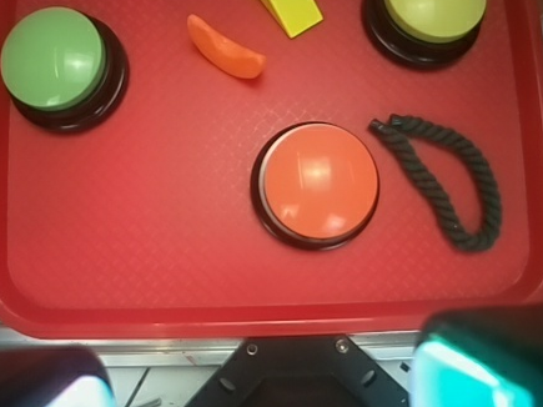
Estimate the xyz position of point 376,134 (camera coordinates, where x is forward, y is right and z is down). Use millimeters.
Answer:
(281, 71, -47)

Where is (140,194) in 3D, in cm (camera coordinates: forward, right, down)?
(27.2, -8.7, -0.6)

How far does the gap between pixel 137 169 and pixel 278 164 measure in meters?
0.096

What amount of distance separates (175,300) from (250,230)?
2.62 inches

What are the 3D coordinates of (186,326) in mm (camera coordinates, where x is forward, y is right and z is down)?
(248, -52, 75)

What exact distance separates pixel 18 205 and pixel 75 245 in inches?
1.89

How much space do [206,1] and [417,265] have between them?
231mm

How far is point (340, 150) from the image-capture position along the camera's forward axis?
251 mm

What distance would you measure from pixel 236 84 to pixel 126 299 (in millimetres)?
161

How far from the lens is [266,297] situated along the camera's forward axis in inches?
10.43

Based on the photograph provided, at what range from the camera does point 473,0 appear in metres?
0.265

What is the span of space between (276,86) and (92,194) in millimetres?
142

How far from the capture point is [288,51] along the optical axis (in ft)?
0.941

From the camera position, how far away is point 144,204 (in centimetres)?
27.1

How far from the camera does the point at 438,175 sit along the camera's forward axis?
279 millimetres

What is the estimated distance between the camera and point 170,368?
0.263 m

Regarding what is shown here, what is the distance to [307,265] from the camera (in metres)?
0.269

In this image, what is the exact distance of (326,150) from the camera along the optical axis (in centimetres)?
25.1
